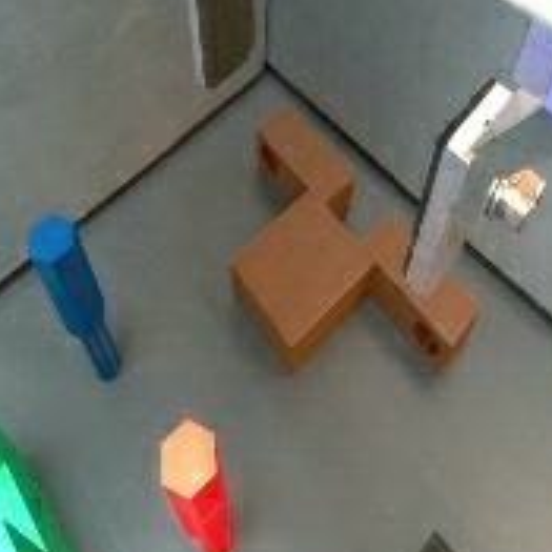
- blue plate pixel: Not in view.
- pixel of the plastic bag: No plastic bag in view.
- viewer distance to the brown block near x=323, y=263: 30.8cm.
